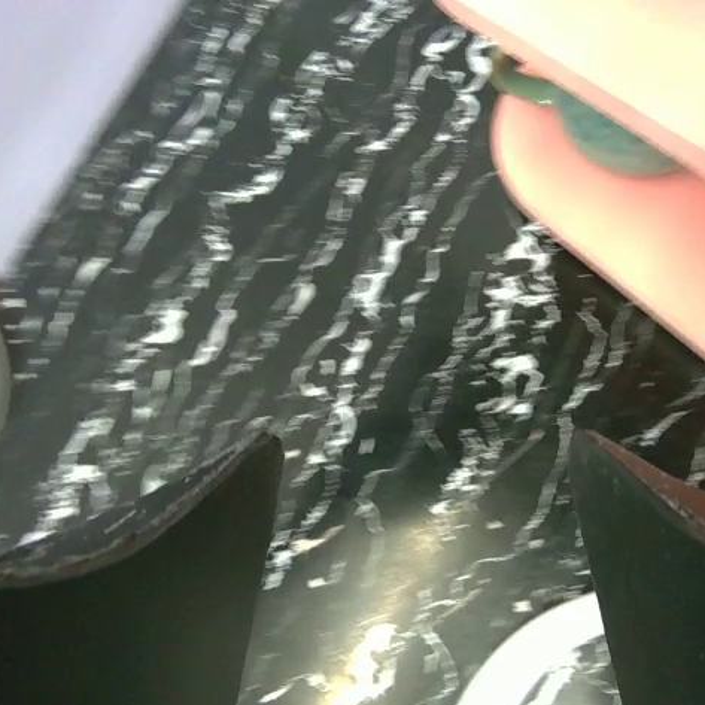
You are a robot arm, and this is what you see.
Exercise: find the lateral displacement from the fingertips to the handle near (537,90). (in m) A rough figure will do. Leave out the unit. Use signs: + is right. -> +0.07
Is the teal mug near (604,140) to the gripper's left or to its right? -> right
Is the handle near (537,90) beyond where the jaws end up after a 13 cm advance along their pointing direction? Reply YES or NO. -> YES
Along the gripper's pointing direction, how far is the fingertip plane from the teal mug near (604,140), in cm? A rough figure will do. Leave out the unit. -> 22
